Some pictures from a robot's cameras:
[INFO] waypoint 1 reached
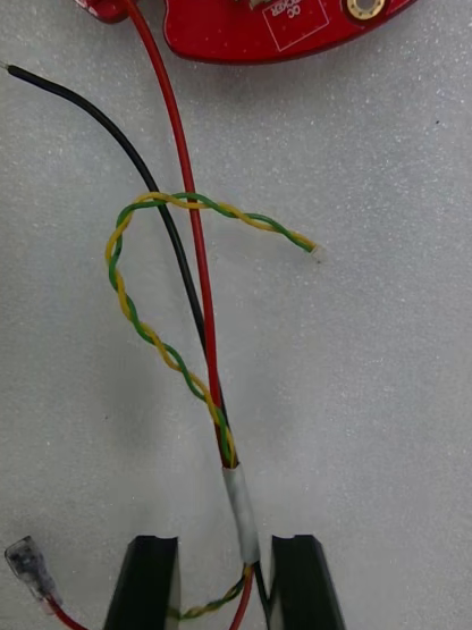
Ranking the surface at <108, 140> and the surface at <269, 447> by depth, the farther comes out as the surface at <269, 447>.
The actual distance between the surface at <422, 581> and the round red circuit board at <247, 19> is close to 6.1 in.
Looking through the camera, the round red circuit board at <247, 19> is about 3.1 in away.
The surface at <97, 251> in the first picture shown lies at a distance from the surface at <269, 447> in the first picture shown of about 2.6 in.
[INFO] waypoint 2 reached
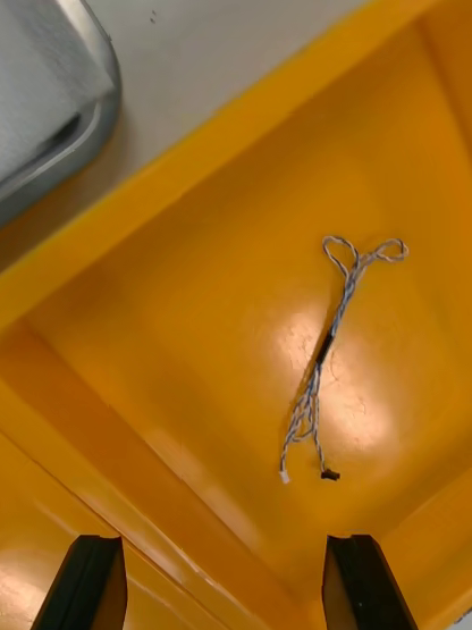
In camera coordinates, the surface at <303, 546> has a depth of 12.6 in.
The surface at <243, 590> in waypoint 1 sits 5.1 in from the camera.
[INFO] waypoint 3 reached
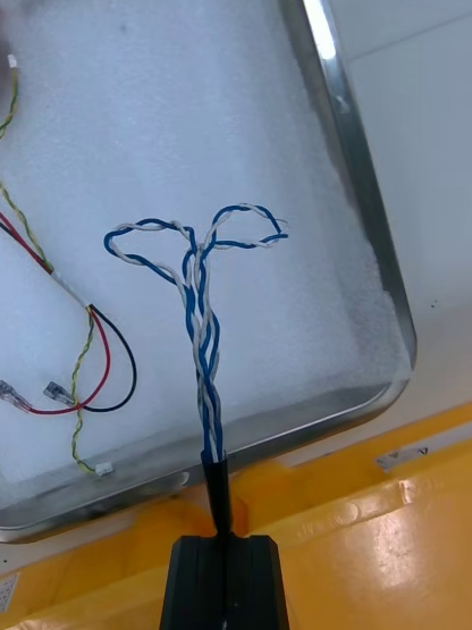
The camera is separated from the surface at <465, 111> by 9.6 in.
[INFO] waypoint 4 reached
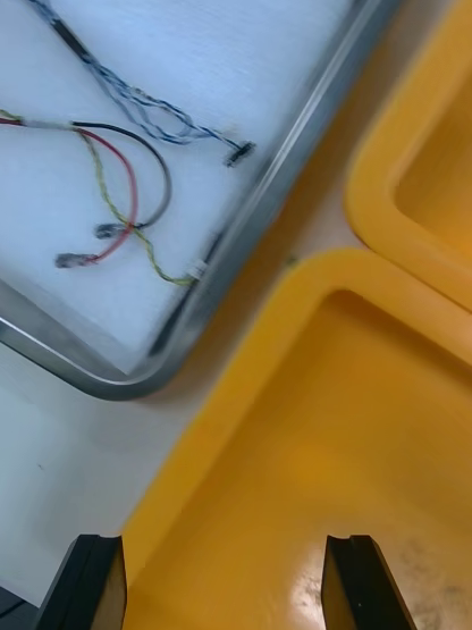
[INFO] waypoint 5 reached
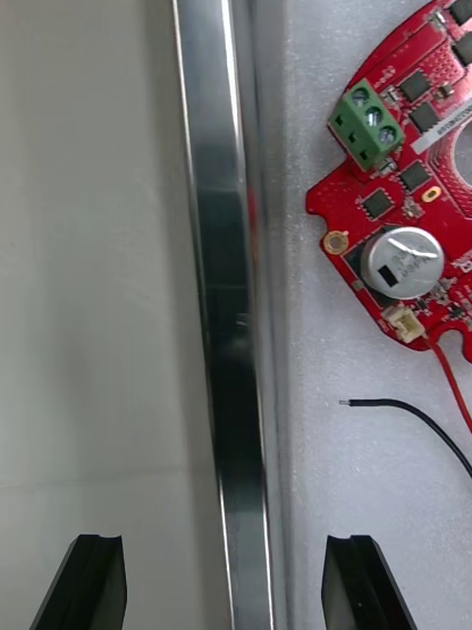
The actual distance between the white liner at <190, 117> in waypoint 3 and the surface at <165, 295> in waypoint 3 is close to 3.5 in.
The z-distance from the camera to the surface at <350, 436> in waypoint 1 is 4.7 in.
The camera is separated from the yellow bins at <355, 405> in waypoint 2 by 11.8 in.
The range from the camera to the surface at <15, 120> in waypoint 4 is 8.6 in.
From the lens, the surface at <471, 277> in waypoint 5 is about 4.4 in away.
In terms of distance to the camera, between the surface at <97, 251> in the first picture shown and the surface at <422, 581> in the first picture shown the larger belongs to the surface at <422, 581> in the first picture shown.
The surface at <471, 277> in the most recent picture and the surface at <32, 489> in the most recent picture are 5.4 in apart.
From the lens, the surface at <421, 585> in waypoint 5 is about 5.6 in away.
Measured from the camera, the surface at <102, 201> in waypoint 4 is 8.7 in away.
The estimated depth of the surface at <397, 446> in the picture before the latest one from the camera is 9.3 in.
